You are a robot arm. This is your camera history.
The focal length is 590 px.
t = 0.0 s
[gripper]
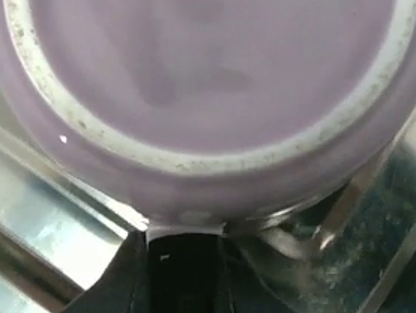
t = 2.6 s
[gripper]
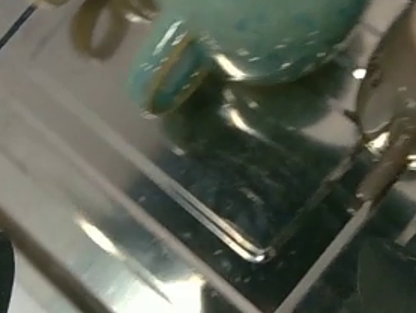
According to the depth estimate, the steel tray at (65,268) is 30.3 cm from the camera.
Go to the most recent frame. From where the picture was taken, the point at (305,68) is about 27.8 cm away.
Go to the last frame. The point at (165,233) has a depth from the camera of 30.1 cm.
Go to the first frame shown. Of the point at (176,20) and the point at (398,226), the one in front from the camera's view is the point at (176,20).
